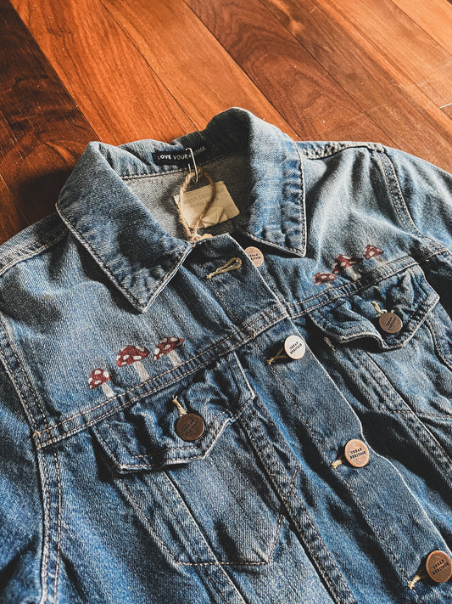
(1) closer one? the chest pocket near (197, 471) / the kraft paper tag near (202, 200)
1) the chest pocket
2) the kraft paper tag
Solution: 1
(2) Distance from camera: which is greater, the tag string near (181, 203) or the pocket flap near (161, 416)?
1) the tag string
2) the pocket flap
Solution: 1
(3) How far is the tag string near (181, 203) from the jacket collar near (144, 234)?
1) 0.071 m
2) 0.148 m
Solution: 1
